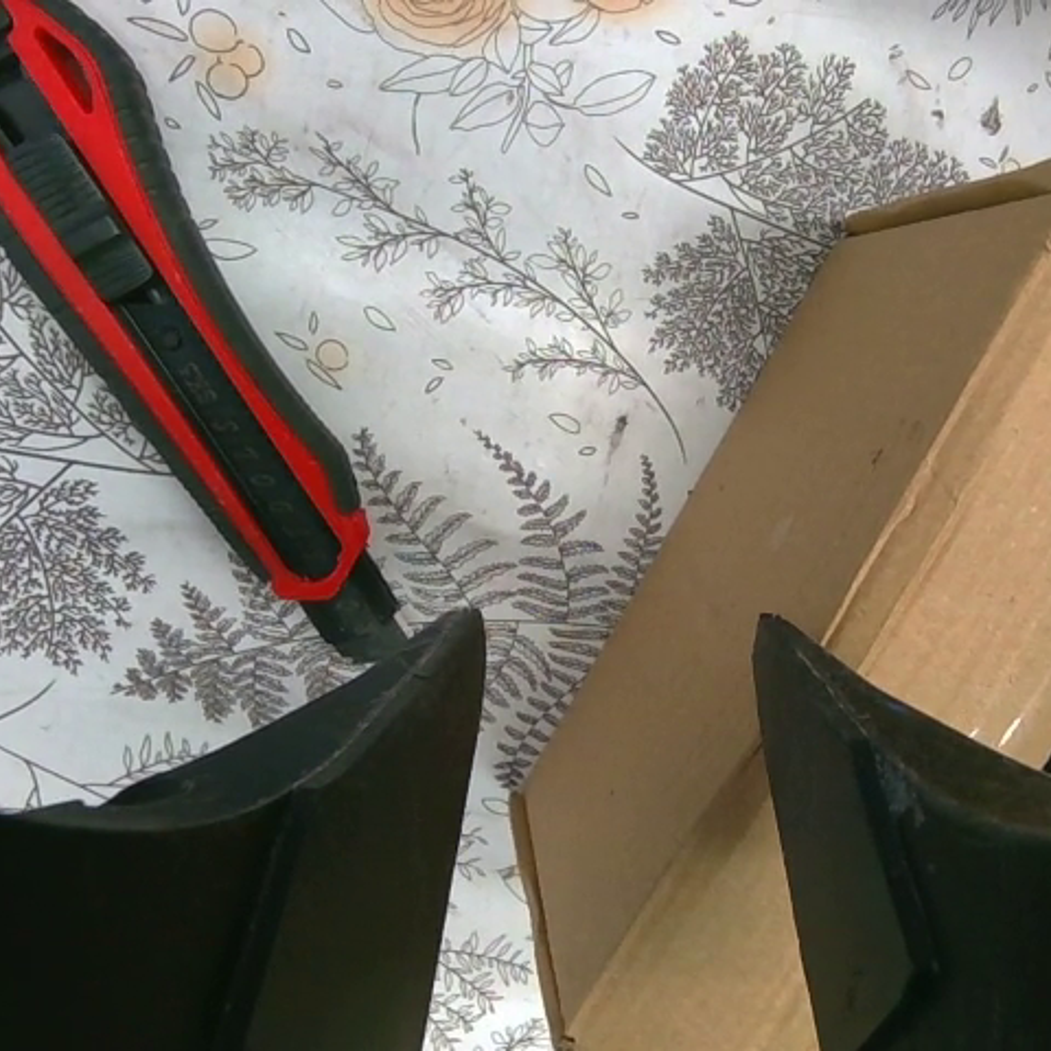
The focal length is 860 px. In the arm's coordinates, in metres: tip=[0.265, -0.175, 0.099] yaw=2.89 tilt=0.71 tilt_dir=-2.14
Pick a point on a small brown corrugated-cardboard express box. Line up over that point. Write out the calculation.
Small brown corrugated-cardboard express box: pixel (1025, 377)
Going straight down, the gripper lands at: (542, 539)
Gap right in the image ≈ 0.063 m
Gap up in the image ≈ 0.044 m
Image right, in the arm's axes = (cos(yaw), sin(yaw)) = (cos(2.89), sin(2.89)) = (-0.969, 0.249)
Image up, in the arm's axes = (-sin(yaw), cos(yaw)) = (-0.249, -0.969)
Move = gap right * image right + gap up * image up = 0.063 * (-0.969, 0.249) + 0.044 * (-0.249, -0.969) = (-0.072, -0.027) m
Goal = tip + move = (0.265, -0.175) + (-0.072, -0.027) = (0.193, -0.202) m
Distance to move = sqrt((-0.072)^2 + (-0.027)^2) = 0.077 m
Lined up already (within 0.02 m)? 0.077 >= 0.02, so no
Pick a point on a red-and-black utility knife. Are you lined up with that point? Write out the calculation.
Red-and-black utility knife: pixel (53, 141)
Going straight down, the gripper lands at: (542, 539)
Gap right in the image ≈ -0.099 m
Gap up in the image ≈ 0.089 m
Image right, in the arm's axes = (cos(yaw), sin(yaw)) = (cos(2.89), sin(2.89)) = (-0.969, 0.249)
Image up, in the arm's axes = (-sin(yaw), cos(yaw)) = (-0.249, -0.969)
Move = gap right * image right + gap up * image up = -0.099 * (-0.969, 0.249) + 0.089 * (-0.249, -0.969) = (0.074, -0.111) m
Goal = tip + move = (0.265, -0.175) + (0.074, -0.111) = (0.339, -0.286) m
Distance to move = sqrt(0.074^2 + (-0.111)^2) = 0.133 m
Lined up (within 0.02 m)? 0.133 >= 0.02, so no
